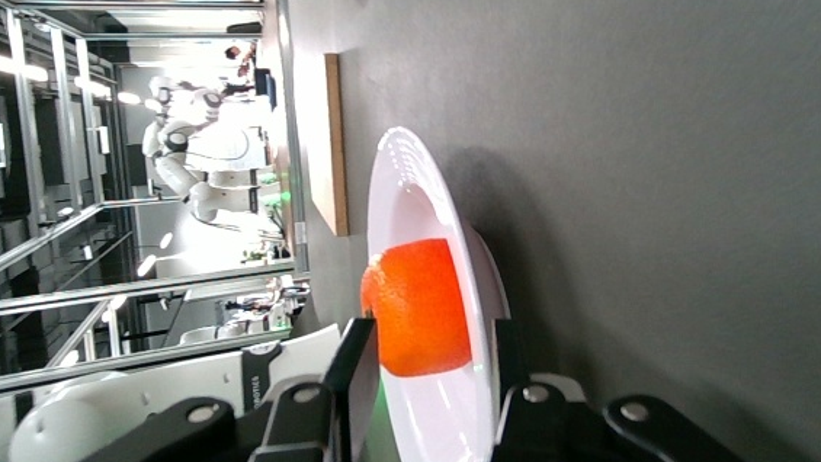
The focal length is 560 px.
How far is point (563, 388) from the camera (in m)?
0.15
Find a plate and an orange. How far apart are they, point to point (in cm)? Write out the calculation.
Plate: pixel (442, 413), depth ≈ 32.7 cm
Orange: pixel (410, 288), depth ≈ 25.2 cm
Difference across the image ≈ 9.1 cm
Depth difference = 32.7 - 25.2 = 7.5 cm
Straight-line distance = √(difference across the image² + depth difference²) = √(9.1² + 7.5²) = 11.8 cm
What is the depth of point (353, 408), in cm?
14.2
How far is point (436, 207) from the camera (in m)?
0.25
